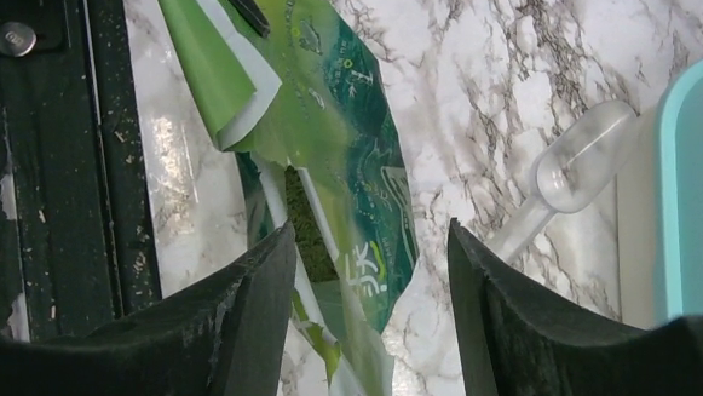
### sideways offset the scoop @ (578,164) vs gripper
[cm]
18.8 cm right.

### How far in the gripper's pointing direction does the scoop @ (578,164) lie beyond the fingertips? [cm]
21.7 cm.

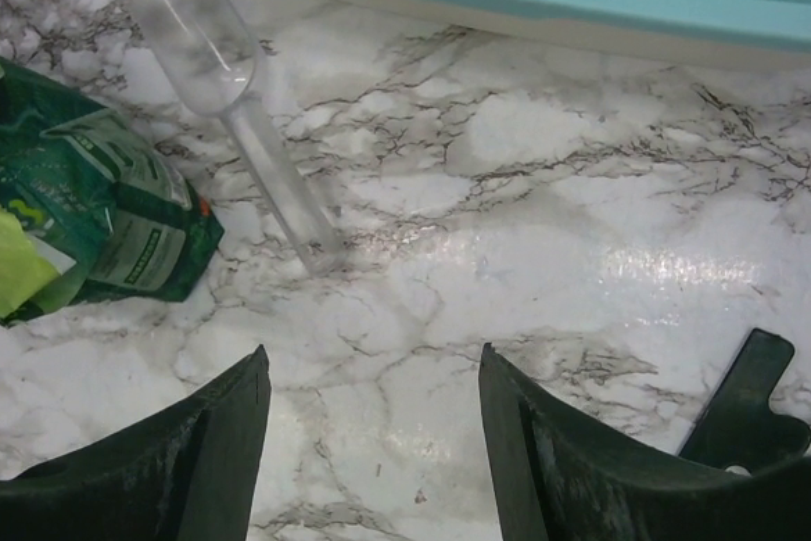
### sideways offset the litter box @ (754,13) vs gripper
[cm]
14.0 cm right.

### How far in the gripper's pointing direction does the scoop @ (212,60) lie beyond the fingertips? [cm]
28.1 cm.

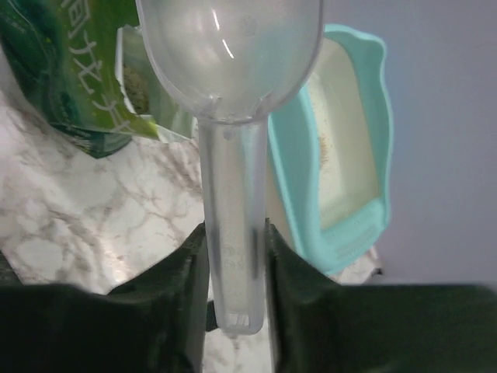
### sideways offset the green litter bag @ (59,43) vs gripper
[cm]
16.9 cm left.

### How far in the gripper's pointing direction does the green litter bag @ (59,43) lie beyond the fingertips? [cm]
20.2 cm.

